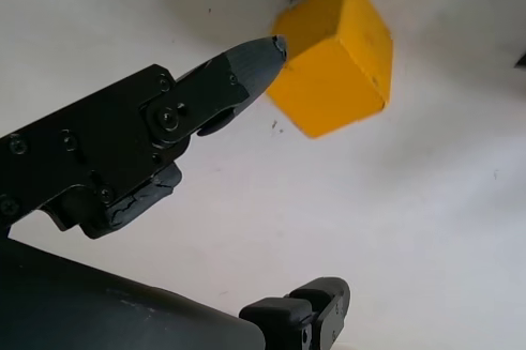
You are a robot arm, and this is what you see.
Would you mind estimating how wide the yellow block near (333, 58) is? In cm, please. Approx. 7.0 cm.
